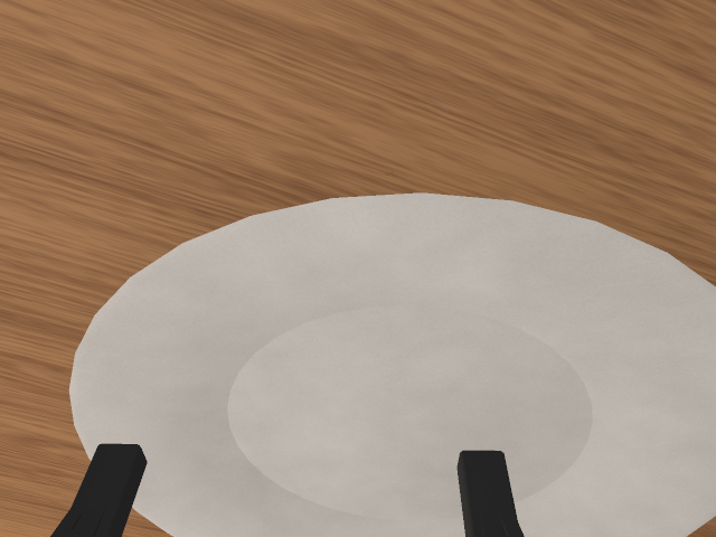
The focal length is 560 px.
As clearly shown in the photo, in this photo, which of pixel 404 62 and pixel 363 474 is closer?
pixel 404 62

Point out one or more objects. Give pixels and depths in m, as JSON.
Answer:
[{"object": "plate", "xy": [407, 371], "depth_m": 0.207}]

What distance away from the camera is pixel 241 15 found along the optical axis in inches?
5.27

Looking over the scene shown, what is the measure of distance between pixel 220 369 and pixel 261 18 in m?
0.126

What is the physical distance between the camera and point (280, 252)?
15.9 cm

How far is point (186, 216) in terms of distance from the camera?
0.567 ft

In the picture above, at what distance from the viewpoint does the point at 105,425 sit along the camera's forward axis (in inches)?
8.54

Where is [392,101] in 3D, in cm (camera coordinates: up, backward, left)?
(4.3, -14.5, -0.9)

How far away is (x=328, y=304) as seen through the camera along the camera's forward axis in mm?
185

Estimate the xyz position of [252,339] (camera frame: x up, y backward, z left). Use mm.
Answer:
(-25, -198, 37)

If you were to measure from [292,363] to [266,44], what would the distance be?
114 mm

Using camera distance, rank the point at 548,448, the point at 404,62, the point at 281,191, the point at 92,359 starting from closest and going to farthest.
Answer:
the point at 404,62 → the point at 281,191 → the point at 92,359 → the point at 548,448

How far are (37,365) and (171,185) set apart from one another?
11.3 cm

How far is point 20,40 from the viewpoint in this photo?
0.141 metres

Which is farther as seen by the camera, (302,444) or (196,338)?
(302,444)

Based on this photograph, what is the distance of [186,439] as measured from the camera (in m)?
0.235

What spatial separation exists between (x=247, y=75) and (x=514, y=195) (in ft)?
0.261

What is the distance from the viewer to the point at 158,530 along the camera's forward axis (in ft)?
1.028
